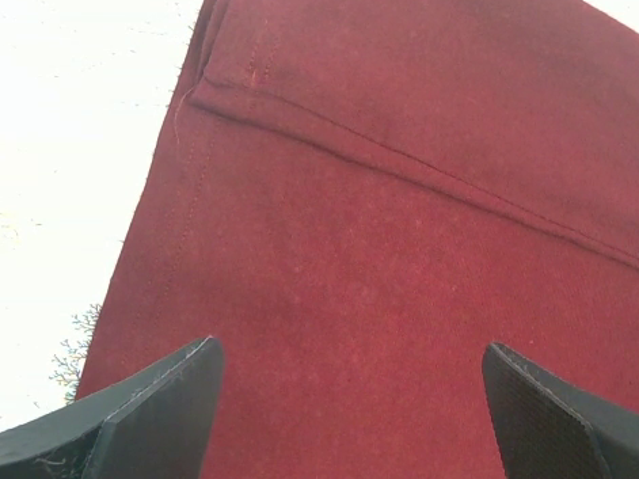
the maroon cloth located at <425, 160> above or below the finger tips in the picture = above
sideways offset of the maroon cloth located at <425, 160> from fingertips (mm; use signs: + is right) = 33
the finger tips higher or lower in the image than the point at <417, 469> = higher
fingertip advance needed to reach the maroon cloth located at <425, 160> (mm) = 113
